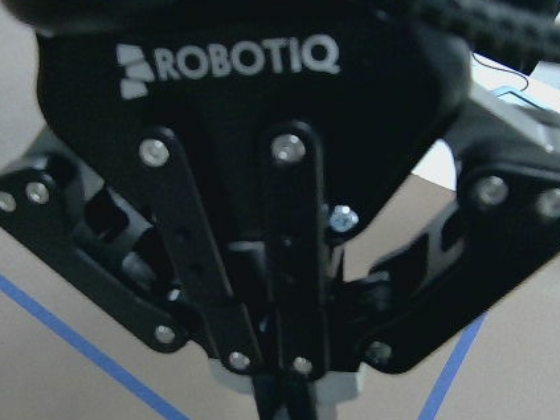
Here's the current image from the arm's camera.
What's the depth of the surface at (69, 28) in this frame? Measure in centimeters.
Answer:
9.7
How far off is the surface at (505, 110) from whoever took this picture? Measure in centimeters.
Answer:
11.2
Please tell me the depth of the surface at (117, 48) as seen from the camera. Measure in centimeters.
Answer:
10.8
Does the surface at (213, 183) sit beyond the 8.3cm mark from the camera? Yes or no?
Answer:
yes
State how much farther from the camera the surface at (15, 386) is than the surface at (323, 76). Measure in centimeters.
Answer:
28.2
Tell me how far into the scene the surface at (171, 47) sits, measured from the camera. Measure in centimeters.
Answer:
10.6
